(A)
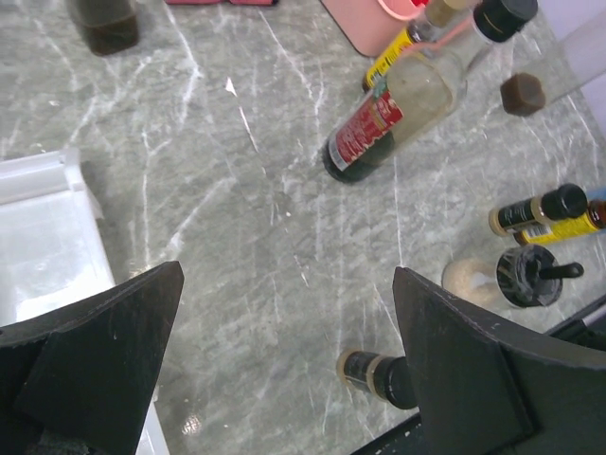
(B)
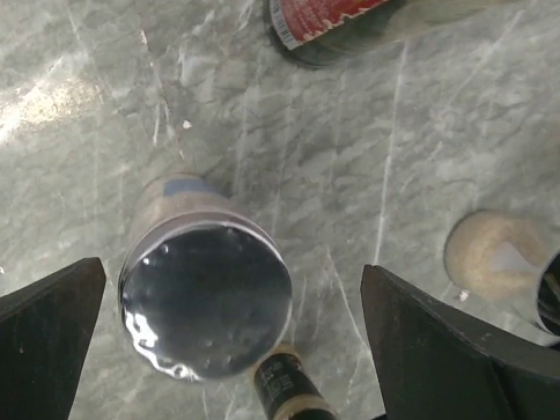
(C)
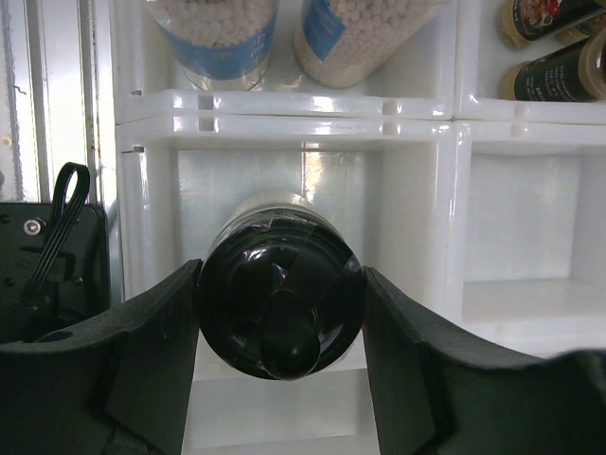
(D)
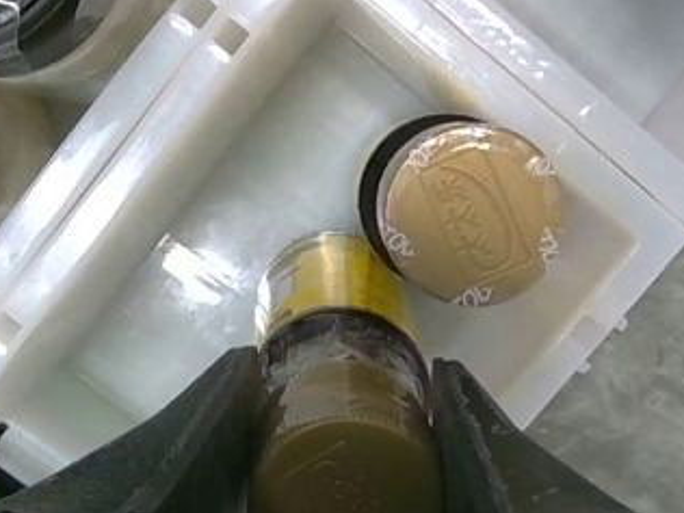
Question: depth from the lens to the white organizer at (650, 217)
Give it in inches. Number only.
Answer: 7.9

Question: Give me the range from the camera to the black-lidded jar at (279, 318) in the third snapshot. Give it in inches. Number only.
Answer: 4.2

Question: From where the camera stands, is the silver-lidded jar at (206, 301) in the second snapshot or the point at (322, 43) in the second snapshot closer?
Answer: silver-lidded jar at (206, 301) in the second snapshot

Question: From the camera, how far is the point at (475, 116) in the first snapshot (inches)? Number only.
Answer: 21.2

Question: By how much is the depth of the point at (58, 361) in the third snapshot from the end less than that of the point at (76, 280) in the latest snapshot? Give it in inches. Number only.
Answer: 3.9

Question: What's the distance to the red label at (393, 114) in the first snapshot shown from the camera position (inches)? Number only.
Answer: 12.0

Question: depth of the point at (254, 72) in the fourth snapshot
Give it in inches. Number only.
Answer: 8.7

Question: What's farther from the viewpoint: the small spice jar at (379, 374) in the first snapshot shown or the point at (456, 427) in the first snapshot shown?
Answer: small spice jar at (379, 374) in the first snapshot shown

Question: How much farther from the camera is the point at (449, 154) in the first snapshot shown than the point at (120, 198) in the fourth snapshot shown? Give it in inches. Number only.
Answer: 11.8

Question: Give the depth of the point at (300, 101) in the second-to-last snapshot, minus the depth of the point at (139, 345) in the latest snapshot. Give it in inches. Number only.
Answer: -4.5

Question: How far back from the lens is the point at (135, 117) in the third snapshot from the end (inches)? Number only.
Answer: 10.5

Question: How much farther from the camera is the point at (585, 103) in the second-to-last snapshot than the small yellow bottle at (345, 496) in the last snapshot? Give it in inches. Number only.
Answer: 3.4

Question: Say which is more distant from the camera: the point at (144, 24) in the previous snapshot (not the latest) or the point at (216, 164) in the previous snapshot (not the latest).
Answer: point at (216, 164) in the previous snapshot (not the latest)

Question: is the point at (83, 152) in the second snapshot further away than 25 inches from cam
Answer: No.

